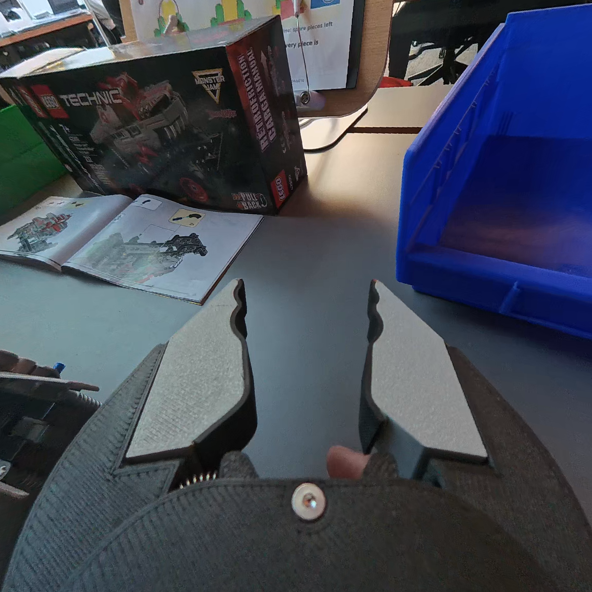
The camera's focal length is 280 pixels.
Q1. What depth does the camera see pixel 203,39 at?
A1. I'd say 24.4 cm.

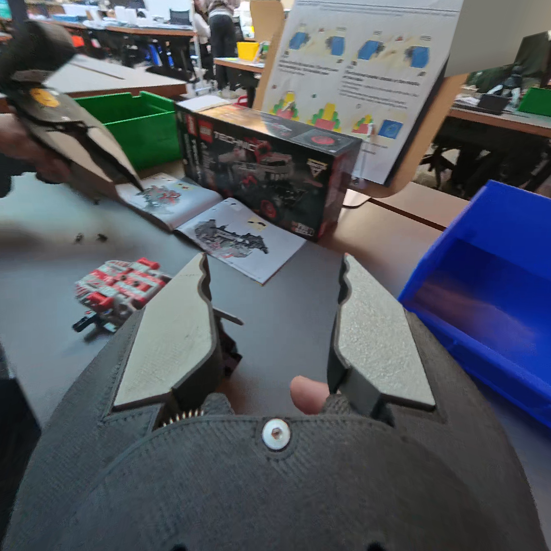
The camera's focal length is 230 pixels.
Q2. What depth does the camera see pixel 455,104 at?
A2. I'd say 127.8 cm.

